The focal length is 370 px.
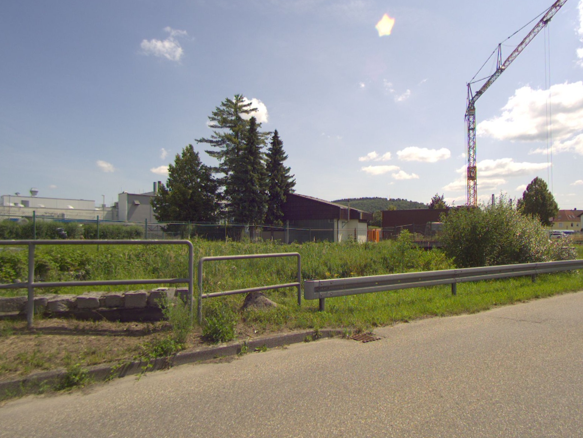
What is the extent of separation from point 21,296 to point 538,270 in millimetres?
16317

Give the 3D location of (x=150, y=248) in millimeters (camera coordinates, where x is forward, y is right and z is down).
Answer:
(19224, -7337, 1470)

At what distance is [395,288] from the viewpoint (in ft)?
29.7

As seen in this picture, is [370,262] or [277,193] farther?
[277,193]

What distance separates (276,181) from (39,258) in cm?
3228

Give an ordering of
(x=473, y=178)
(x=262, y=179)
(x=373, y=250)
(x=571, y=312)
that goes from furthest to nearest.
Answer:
1. (x=473, y=178)
2. (x=262, y=179)
3. (x=373, y=250)
4. (x=571, y=312)

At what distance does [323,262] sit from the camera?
72.5ft

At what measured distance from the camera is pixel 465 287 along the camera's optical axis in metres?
9.19

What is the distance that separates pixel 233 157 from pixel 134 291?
34367 mm

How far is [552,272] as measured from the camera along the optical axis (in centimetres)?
1230

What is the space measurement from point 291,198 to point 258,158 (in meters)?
6.02

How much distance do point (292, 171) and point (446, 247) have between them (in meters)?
34.8

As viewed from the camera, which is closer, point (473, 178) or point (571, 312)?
point (571, 312)

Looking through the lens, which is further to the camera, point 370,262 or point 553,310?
point 370,262

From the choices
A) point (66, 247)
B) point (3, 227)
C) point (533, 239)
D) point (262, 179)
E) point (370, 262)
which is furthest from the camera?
point (262, 179)

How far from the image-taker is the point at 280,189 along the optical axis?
4293 centimetres

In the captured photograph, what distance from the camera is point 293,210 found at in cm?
4388

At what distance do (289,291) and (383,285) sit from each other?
36.8 feet

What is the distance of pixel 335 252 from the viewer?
936 inches

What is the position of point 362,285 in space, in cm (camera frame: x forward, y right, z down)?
(701, 135, 121)

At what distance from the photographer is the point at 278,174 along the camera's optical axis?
43.4 meters

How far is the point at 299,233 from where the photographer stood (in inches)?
1731

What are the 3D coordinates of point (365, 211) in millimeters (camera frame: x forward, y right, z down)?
(45098, 9017, -847)
